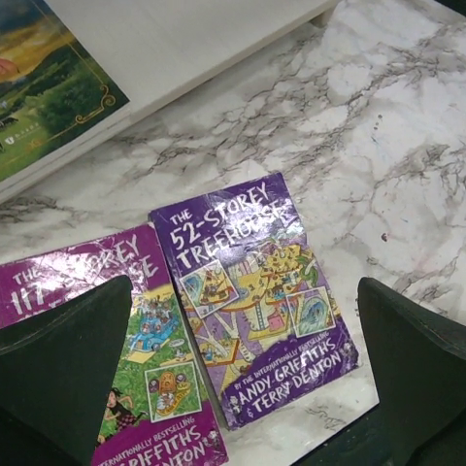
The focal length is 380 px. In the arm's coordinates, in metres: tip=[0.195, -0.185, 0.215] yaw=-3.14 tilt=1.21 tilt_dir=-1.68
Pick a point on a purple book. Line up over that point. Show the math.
Purple book: pixel (263, 313)
Going straight down, the gripper lands at: (192, 327)
Gap right in the picture ≈ 0.061 m
Gap up in the picture ≈ 0.014 m
Picture right, in the arm's axes = (cos(yaw), sin(yaw)) = (cos(-3.14), sin(-3.14)) = (-1.000, -0.002)
Picture up, in the arm's axes = (-sin(yaw), cos(yaw)) = (0.002, -1.000)
Move = gap right × picture right + gap up × picture up = 0.061 × (-1.000, -0.002) + 0.014 × (0.002, -1.000) = (-0.061, -0.014) m
Goal = tip + move = (0.195, -0.185) + (-0.061, -0.014) = (0.134, -0.199) m
Length of the move = √((-0.061)² + (-0.014)²) = 0.063 m
Lined up before moving (within 0.02 m)? 0.063 ≥ 0.02, so no
